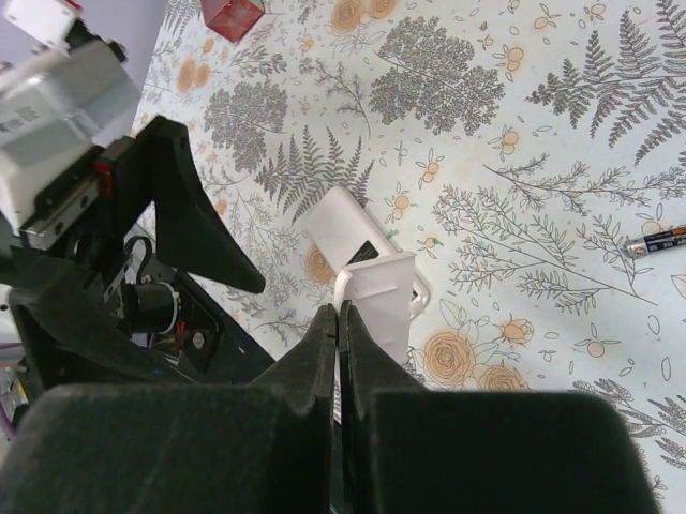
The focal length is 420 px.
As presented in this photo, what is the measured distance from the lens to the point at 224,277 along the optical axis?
291mm

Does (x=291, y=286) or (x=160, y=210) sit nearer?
(x=160, y=210)

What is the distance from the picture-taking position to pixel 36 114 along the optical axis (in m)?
0.143

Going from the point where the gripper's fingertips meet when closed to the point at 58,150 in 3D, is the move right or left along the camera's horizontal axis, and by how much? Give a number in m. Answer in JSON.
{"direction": "left", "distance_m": 0.103}

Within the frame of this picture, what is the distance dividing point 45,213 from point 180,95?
0.464 metres

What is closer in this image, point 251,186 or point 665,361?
point 665,361

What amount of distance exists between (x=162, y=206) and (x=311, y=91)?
225mm

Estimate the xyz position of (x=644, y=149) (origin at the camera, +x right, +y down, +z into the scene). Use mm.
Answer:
(176, -66, 244)

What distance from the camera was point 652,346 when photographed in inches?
9.28

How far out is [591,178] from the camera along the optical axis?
0.260 meters

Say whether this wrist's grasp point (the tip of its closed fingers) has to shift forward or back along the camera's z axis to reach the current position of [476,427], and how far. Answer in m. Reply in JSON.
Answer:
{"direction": "back", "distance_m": 0.117}

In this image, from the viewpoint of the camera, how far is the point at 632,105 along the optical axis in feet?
0.816

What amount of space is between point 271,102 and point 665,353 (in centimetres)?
40.7

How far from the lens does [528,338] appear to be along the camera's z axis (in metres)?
0.277

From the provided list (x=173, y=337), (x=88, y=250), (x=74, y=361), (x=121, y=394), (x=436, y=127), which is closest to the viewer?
(x=121, y=394)

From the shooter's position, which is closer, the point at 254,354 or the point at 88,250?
the point at 88,250

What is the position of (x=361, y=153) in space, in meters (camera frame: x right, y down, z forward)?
(0.016, -0.096, 0.374)

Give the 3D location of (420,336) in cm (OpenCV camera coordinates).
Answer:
(6.0, 5.8, 32.6)

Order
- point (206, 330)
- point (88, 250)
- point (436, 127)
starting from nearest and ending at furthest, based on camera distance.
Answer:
1. point (88, 250)
2. point (436, 127)
3. point (206, 330)

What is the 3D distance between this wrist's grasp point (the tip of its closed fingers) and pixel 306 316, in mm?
258

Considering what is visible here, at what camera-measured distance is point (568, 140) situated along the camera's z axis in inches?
10.61

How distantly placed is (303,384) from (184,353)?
491 mm

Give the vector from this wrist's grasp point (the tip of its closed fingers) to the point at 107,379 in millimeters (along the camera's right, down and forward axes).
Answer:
(-112, 38, 51)

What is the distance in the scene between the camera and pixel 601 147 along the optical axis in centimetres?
25.8

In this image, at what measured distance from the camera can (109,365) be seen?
17.7 cm

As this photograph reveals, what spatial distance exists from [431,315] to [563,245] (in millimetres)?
105

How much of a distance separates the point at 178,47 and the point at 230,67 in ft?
0.471
